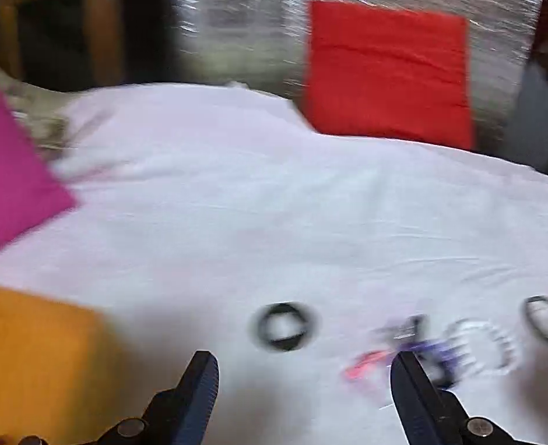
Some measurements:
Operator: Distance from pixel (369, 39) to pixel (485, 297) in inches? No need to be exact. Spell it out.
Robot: Twenty-seven inches
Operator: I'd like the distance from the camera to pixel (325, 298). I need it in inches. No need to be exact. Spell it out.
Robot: Twelve inches
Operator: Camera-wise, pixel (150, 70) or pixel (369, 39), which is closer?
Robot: Pixel (369, 39)
